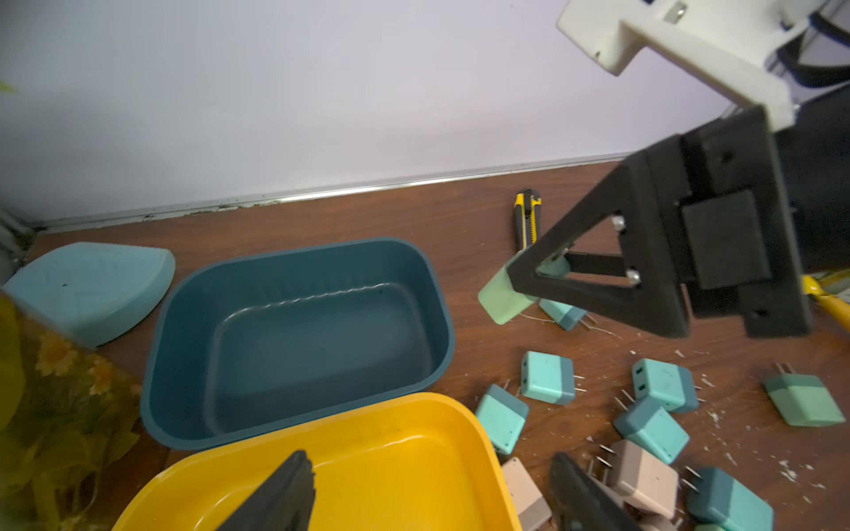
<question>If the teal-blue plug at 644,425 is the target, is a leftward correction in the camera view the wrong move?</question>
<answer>Yes.</answer>
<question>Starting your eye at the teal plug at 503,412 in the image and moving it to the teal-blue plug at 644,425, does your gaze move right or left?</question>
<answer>Right.</answer>
